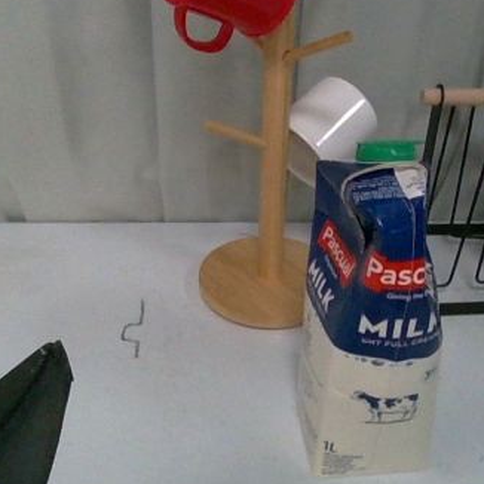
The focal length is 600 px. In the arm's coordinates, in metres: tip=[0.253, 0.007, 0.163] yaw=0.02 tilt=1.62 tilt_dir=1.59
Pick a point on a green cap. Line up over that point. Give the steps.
Green cap: pixel (373, 152)
Going straight down, the gripper lands: below the picture
Offset right in the picture: about 0.057 m
Offset up in the picture: about 0.201 m
Picture right, in the arm's axes = (cos(yaw), sin(yaw)) = (cos(0.02), sin(0.02)) = (1.000, 0.020)
Picture up, in the arm's axes = (-sin(yaw), cos(yaw)) = (-0.020, 1.000)
Move = offset right * picture right + offset up * picture up = 0.057 * (1.000, 0.020) + 0.201 * (-0.020, 1.000) = (0.053, 0.202) m
Goal = tip + move = (0.253, 0.007) + (0.053, 0.202) = (0.306, 0.209) m
Distance to move = sqrt(0.053^2 + 0.202^2) = 0.209 m
Already lined up (within 0.02 m)? 0.209 >= 0.02, so no
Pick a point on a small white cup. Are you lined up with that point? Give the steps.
Small white cup: pixel (333, 118)
Going straight down, the gripper lands: below the picture
Offset right in the picture: about 0.062 m
Offset up in the picture: about 0.369 m
Picture right, in the arm's axes = (cos(yaw), sin(yaw)) = (cos(0.02), sin(0.02)) = (1.000, 0.020)
Picture up, in the arm's axes = (-sin(yaw), cos(yaw)) = (-0.020, 1.000)
Move = offset right * picture right + offset up * picture up = 0.062 * (1.000, 0.020) + 0.369 * (-0.020, 1.000) = (0.055, 0.370) m
Goal = tip + move = (0.253, 0.007) + (0.055, 0.370) = (0.308, 0.377) m
Distance to move = sqrt(0.055^2 + 0.370^2) = 0.374 m
Lined up (within 0.02 m)? 0.374 >= 0.02, so no
